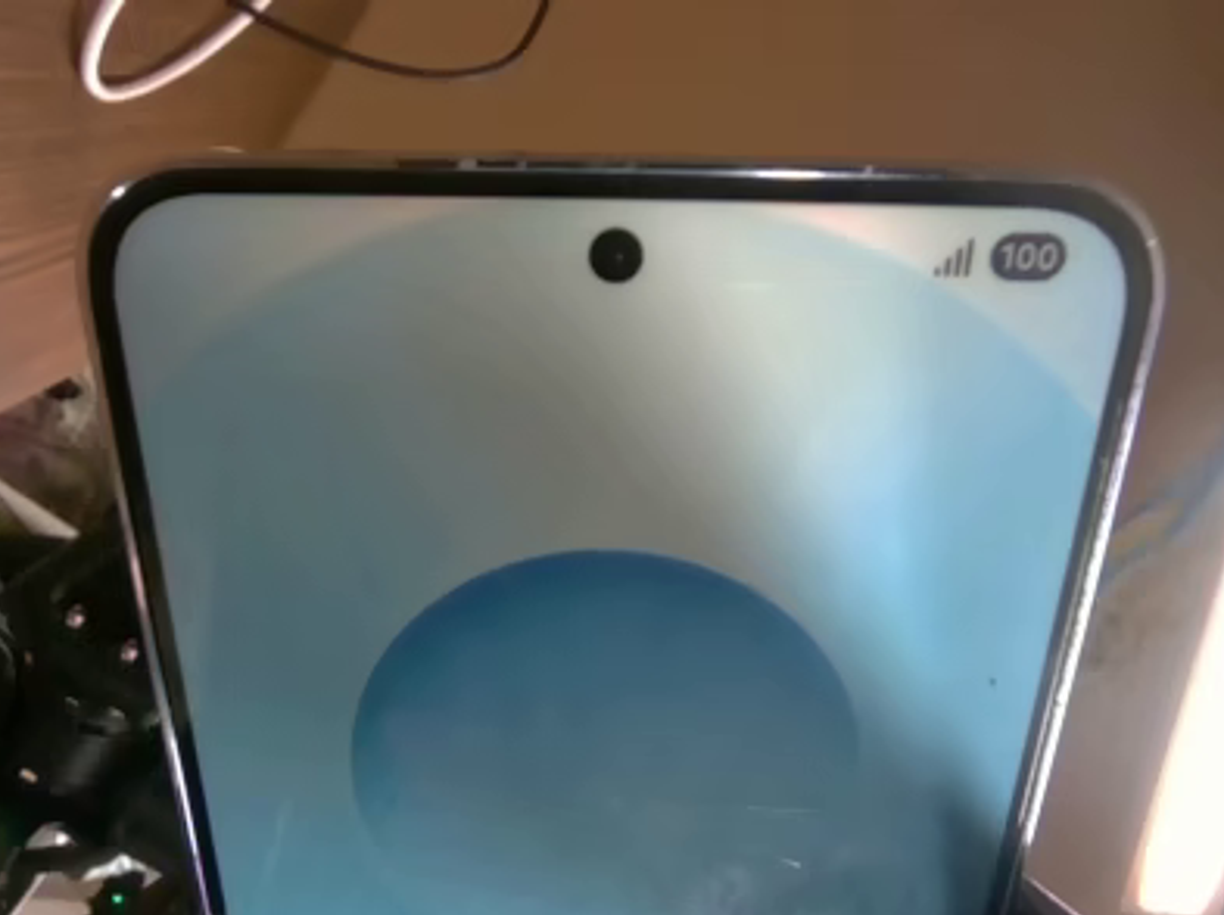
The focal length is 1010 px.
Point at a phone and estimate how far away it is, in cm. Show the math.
Pixel: (621, 449)
Endpoints: (151, 639), (1076, 639)
Apparent span = 1076 − 151 = 925 px
Real span ≈ 7.3 cm
Distance = focal length × real span ÷ apparent span = 1010 × 7.3 ÷ 925 = 8.0 cm
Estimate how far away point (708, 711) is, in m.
0.082
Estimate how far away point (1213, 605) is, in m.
2.054
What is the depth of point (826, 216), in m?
0.068
